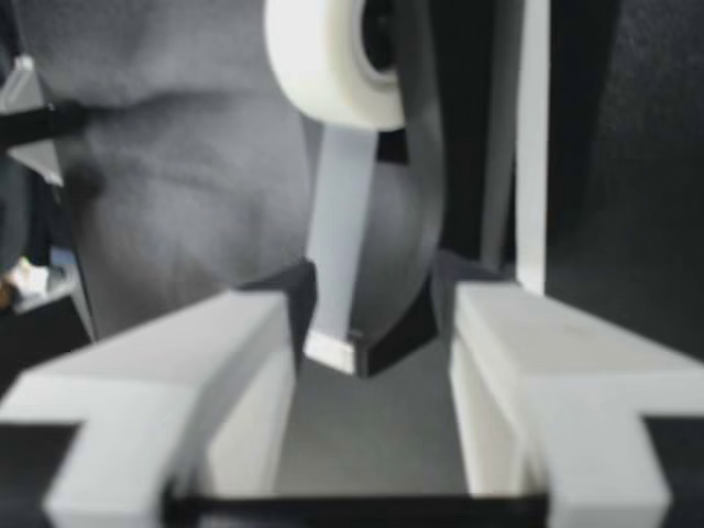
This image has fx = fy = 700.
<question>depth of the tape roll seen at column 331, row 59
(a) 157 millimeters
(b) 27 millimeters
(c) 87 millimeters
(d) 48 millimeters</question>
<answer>(a)</answer>
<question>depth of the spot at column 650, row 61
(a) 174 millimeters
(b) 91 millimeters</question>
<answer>(a)</answer>
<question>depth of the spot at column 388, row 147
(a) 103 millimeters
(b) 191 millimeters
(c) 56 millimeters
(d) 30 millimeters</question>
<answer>(b)</answer>
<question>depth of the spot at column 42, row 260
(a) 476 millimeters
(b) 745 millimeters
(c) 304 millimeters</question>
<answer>(b)</answer>
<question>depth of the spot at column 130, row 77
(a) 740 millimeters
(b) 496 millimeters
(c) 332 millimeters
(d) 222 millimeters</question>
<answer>(c)</answer>
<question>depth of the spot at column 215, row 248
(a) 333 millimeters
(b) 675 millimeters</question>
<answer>(a)</answer>
